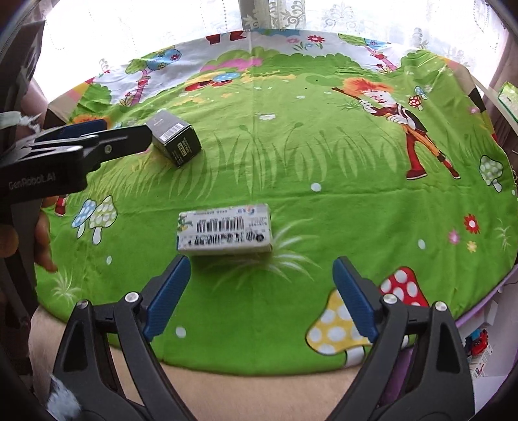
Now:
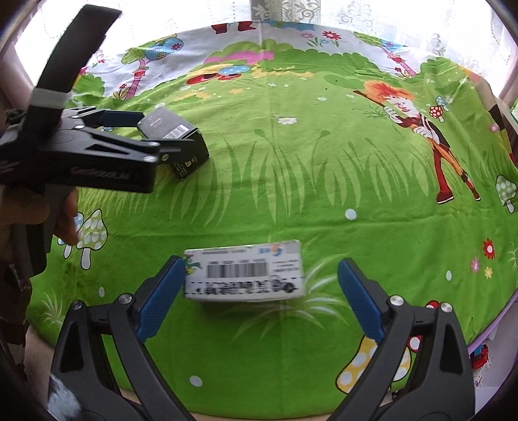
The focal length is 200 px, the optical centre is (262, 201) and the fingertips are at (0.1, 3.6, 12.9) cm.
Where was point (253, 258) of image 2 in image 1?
[233, 216]
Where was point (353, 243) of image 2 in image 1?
[317, 210]
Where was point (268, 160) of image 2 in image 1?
[248, 148]
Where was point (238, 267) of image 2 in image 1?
[221, 223]
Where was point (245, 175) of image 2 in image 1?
[229, 161]
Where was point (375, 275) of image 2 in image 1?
[340, 237]
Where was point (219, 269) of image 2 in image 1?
[207, 225]
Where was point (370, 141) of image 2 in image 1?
[341, 128]
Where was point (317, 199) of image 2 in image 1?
[287, 176]
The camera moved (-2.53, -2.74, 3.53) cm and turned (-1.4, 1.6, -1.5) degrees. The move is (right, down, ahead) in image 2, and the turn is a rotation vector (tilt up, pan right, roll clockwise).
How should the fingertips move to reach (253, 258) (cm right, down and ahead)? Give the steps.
Match in image 1: (233, 216)
Lens distortion: small
Corrected for the turn = (233, 216) rotated by (1.4, -1.6, 1.5) degrees = (227, 210)
Parallax in y = 210 - 258 = -48 px
Pixels from centre = 210 - 201 = 9 px
Depth = (focal length * move down - pixels from centre * move ahead) / parallax = (200 * (-2.74) - 9 * 3.53) / (-48) = (-548 - 31.77) / (-48) = -579.77 / (-48) = 12.1 cm
Right of the camera ≈ -0.6 cm
Down from the camera ≈ 3.6 cm
From the fingertips = (right, down, depth) - fingertips = (-0.6, 3.6, 12.1) - (0.1, 3.6, 12.9) = (-0.7, 0.0, -0.8) cm
Would the fingertips close on that exact spot? yes
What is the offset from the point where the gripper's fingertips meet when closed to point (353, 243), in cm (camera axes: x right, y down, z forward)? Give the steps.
Match in image 1: (317, 210)
Lens distortion: too large to triangulate
Depth ≈ 13.9 cm
Right of the camera ≈ 7.0 cm
Down from the camera ≈ 3.2 cm
From the fingertips = (right, down, depth) - fingertips = (7.0, 3.2, 13.9) - (0.1, 3.6, 12.9) = (6.9, -0.4, 1.0) cm
Would the fingertips close on that exact spot? no
